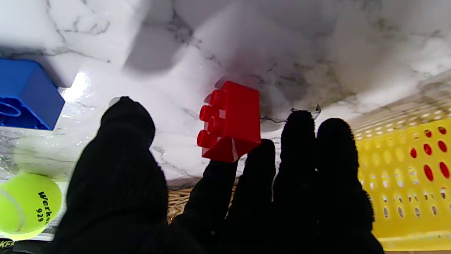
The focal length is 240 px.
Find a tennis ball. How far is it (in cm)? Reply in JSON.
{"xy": [24, 204], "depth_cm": 24.3}
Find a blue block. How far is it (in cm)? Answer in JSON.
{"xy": [7, 93], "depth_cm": 9.8}
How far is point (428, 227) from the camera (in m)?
0.107
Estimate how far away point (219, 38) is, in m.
0.099
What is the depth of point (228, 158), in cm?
12.4
